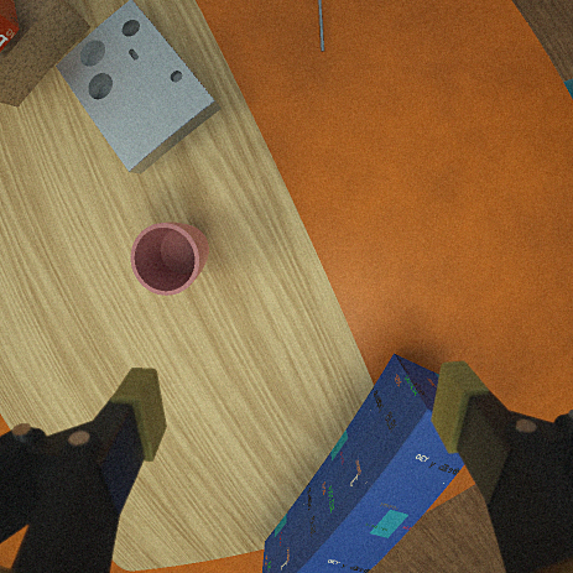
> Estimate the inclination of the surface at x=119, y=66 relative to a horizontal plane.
about 0 deg
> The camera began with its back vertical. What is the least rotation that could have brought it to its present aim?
about 77 deg
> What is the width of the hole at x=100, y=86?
about 2 centimetres
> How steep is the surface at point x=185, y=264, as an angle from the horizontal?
about 0 deg
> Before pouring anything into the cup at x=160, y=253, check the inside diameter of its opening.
about 4 centimetres
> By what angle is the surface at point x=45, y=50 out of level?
about 90 deg
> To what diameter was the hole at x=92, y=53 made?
about 2 centimetres
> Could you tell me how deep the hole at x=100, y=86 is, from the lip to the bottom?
about 2 centimetres
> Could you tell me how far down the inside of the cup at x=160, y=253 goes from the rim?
about 4 centimetres
